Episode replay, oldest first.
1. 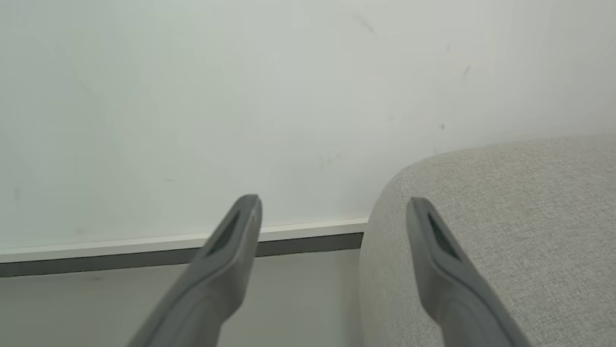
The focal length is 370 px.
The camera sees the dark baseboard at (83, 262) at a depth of 30 inches.
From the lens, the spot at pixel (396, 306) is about 11 inches away.
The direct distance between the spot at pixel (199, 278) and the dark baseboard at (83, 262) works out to 33 inches.
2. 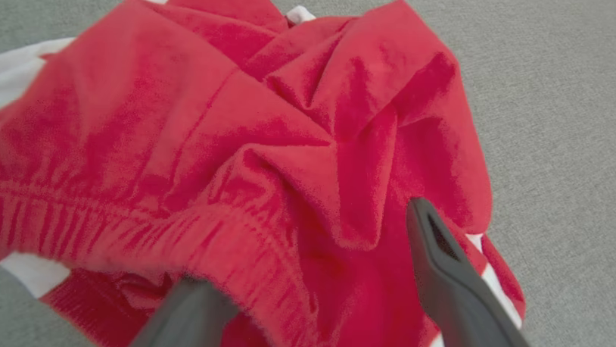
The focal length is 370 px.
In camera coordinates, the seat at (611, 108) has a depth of 9 inches.
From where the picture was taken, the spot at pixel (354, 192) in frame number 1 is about 27 inches away.
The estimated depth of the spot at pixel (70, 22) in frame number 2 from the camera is 7 inches.
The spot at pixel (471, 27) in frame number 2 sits 9 inches from the camera.
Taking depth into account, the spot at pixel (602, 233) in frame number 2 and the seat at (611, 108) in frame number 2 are 4 inches apart.
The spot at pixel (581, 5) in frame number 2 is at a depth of 10 inches.
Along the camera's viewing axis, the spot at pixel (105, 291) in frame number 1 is 29 inches out.
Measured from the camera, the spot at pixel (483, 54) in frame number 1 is 21 inches away.
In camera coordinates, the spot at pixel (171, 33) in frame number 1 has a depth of 22 inches.
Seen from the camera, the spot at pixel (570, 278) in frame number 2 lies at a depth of 7 inches.
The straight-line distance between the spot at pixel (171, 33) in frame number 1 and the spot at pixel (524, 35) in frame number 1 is 20 inches.
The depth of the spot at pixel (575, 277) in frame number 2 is 7 inches.
